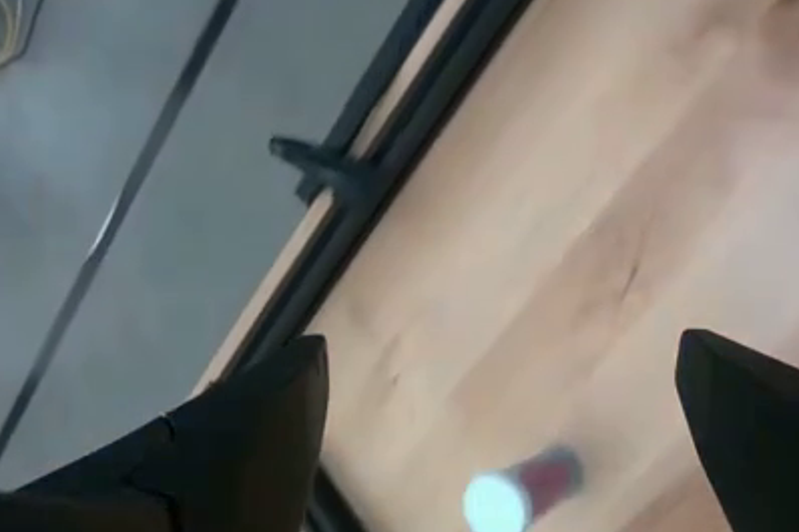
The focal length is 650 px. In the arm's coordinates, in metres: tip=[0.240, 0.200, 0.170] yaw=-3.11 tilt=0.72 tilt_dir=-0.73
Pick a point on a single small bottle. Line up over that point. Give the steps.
Single small bottle: pixel (508, 496)
Where the gripper would land: (707, 343)
Error right in the image ≈ -0.061 m
Error up in the image ≈ -0.055 m
Image right, in the arm's axes = (cos(yaw), sin(yaw)) = (cos(-3.11), sin(-3.11)) = (-1.000, -0.032)
Image up, in the arm's axes = (-sin(yaw), cos(yaw)) = (0.032, -1.000)
Move = error right * image right + error up * image up = -0.061 * (-1.000, -0.032) + (-0.055) * (0.032, -1.000) = (0.059, 0.057) m
Goal = tip + move = (0.240, 0.200) + (0.059, 0.057) = (0.299, 0.257) m
Length of the move = sqrt(0.059^2 + 0.057^2) = 0.082 m
Lined up before the move (within 0.02 m)? 0.082 >= 0.02, so no
